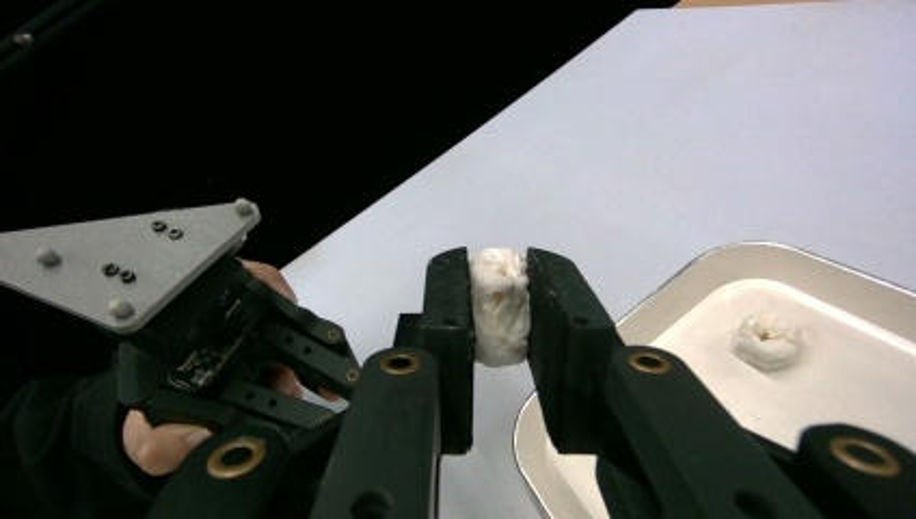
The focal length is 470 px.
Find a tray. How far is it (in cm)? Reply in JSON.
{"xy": [847, 379], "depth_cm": 16.8}
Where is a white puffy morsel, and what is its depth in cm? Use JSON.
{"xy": [497, 264], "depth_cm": 10.1}
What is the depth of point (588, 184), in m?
0.337
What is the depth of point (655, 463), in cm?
5.5
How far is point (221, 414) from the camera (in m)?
0.182
